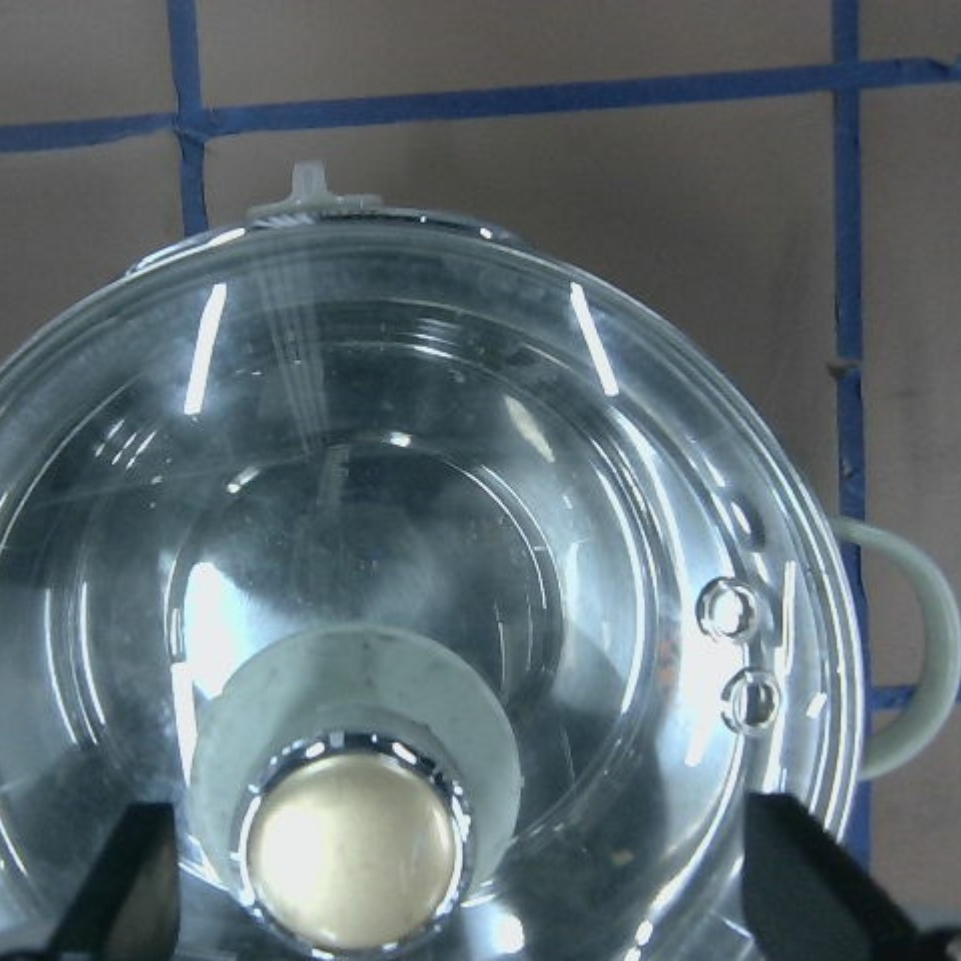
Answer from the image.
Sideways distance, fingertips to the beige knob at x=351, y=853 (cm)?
Roughly 1.8 centimeters to the left for the beige knob at x=351, y=853.
